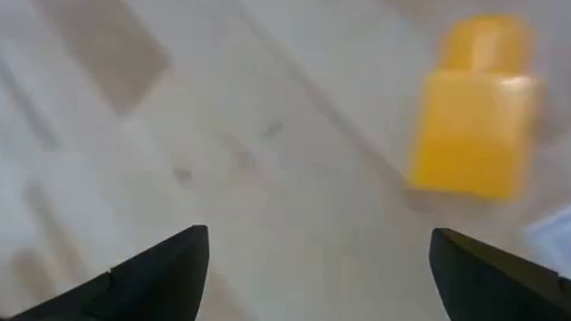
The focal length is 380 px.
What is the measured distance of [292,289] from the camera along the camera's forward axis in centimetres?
16.8

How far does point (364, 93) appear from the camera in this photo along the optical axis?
0.527 feet

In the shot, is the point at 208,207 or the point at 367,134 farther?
the point at 208,207

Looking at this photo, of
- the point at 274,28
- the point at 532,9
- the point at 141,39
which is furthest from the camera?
the point at 141,39

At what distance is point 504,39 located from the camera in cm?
11.9

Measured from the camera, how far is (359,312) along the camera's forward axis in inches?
6.16

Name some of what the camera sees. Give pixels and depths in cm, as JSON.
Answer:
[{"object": "yellow block", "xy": [482, 108], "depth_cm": 11.6}]

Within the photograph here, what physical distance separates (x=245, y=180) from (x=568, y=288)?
0.133m

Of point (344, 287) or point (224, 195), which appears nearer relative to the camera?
point (344, 287)

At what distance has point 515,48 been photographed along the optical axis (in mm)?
119

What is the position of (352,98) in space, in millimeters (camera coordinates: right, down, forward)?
(28, -26, 162)

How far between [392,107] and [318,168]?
40mm

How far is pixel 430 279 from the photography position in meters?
0.147

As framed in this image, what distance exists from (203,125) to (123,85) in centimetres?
5.8

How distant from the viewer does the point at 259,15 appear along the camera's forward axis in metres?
0.181

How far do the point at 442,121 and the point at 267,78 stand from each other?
8.5 centimetres

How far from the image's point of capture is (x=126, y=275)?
72 mm

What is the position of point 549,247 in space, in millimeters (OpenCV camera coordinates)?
(82, 27, 117)
